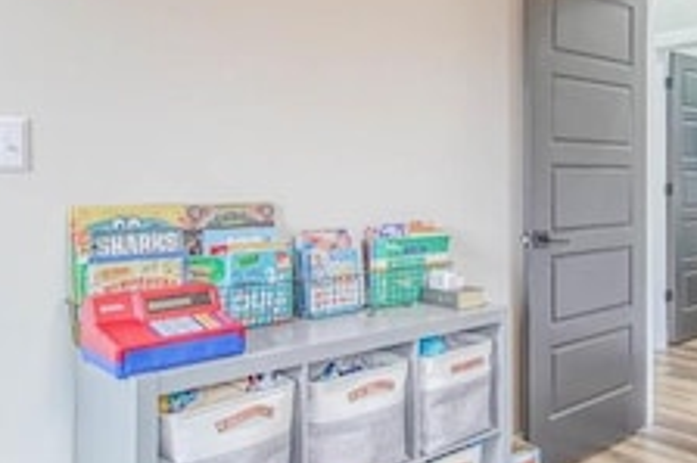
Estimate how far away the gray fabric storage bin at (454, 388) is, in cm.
197.0
